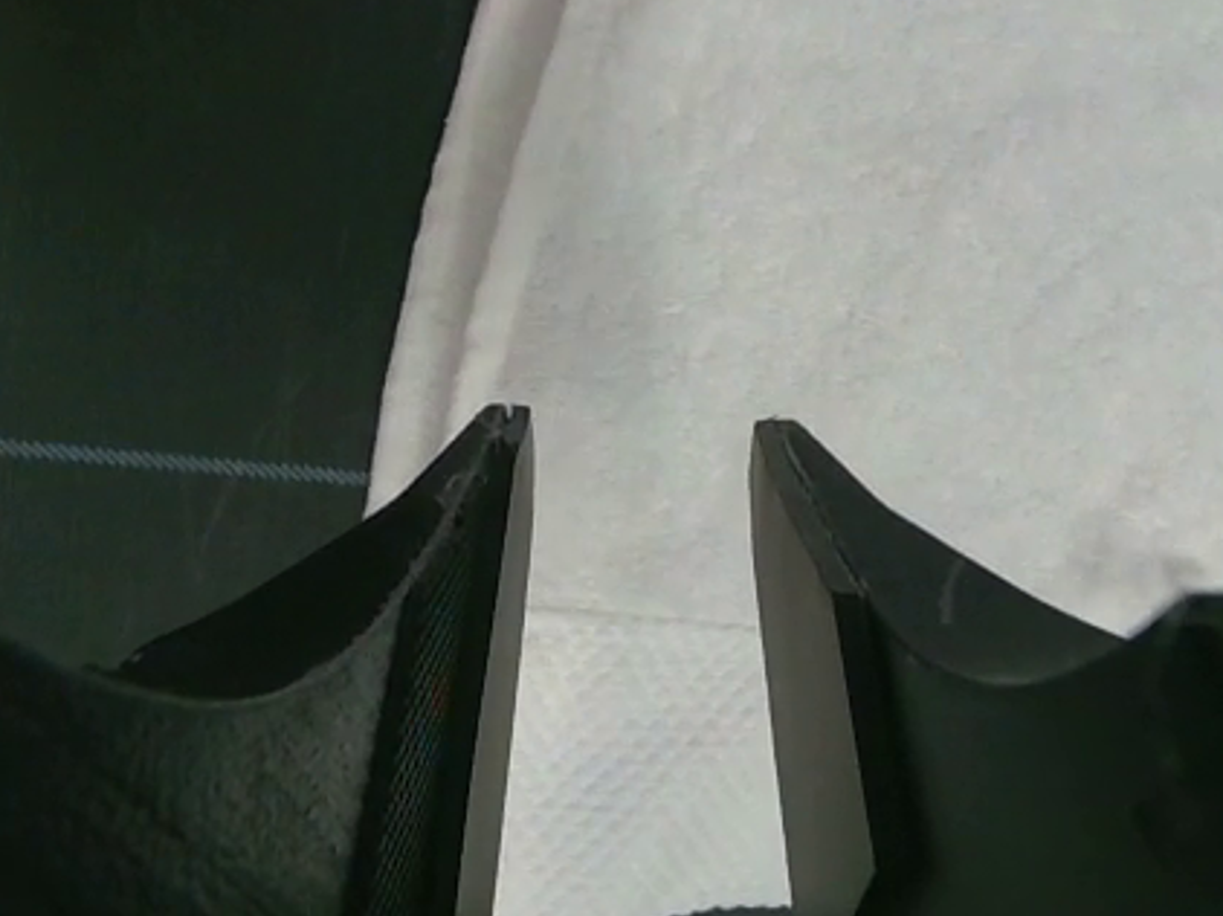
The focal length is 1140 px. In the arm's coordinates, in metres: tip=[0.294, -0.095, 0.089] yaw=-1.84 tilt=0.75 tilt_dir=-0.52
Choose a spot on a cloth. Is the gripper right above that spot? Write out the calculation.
Cloth: pixel (1027, 71)
Where the gripper would land: (559, 348)
Gap right in the image ≈ 0.094 m
Gap up in the image ≈ 0.053 m
Image right, in the arm's axes = (cos(yaw), sin(yaw)) = (cos(-1.84), sin(-1.84)) = (-0.266, -0.964)
Image up, in the arm's axes = (-sin(yaw), cos(yaw)) = (0.964, -0.266)
Move = gap right * image right + gap up * image up = 0.094 * (-0.266, -0.964) + 0.053 * (0.964, -0.266) = (0.026, -0.105) m
Target = tip + move = (0.294, -0.095) + (0.026, -0.105) = (0.320, -0.200) m
Length of the move = sqrt(0.026^2 + (-0.105)^2) = 0.108 m
Lined up (within 0.02 m)? 0.108 >= 0.02, so no
